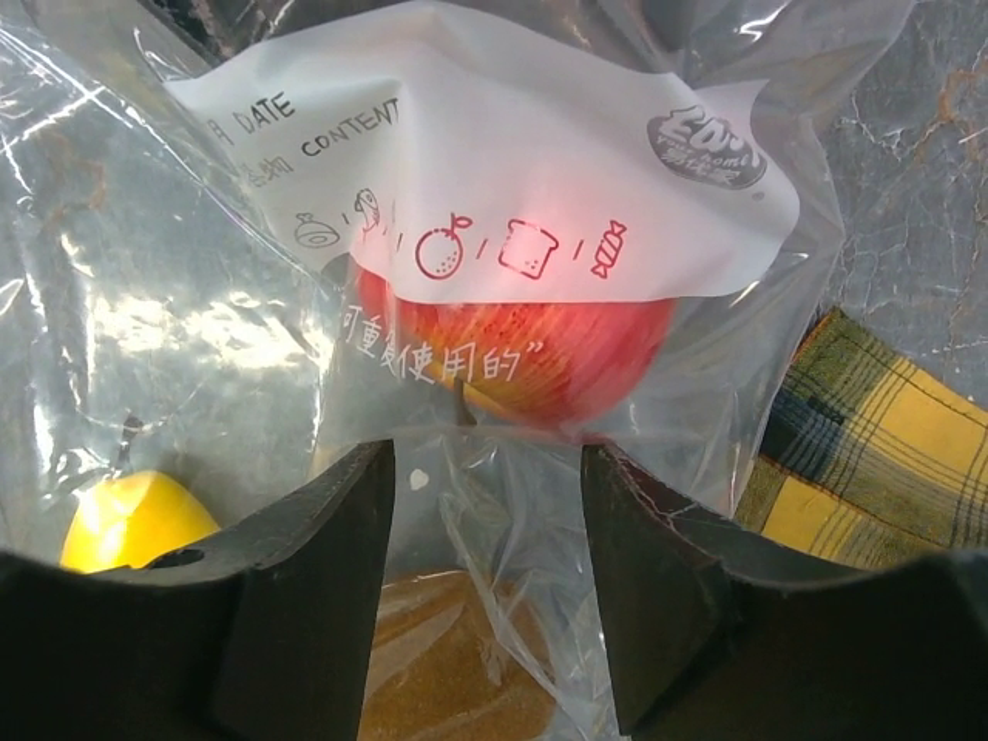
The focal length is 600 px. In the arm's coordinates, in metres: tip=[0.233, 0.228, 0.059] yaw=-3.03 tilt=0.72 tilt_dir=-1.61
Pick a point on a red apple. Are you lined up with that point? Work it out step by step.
Red apple: pixel (588, 354)
Going straight down, the gripper lands at: (467, 397)
Offset right in the image ≈ 0.018 m
Offset up in the image ≈ 0.025 m
Image right, in the arm's axes = (cos(yaw), sin(yaw)) = (cos(-3.03), sin(-3.03)) = (-0.994, -0.111)
Image up, in the arm's axes = (-sin(yaw), cos(yaw)) = (0.111, -0.994)
Move = offset right * image right + offset up * image up = 0.018 * (-0.994, -0.111) + 0.025 * (0.111, -0.994) = (-0.015, -0.027) m
Goal = tip + move = (0.233, 0.228) + (-0.015, -0.027) = (0.218, 0.201) m
Distance to move = sqrt((-0.015)^2 + (-0.027)^2) = 0.031 m
Lined up (within 0.02 m)? 0.031 >= 0.02, so no
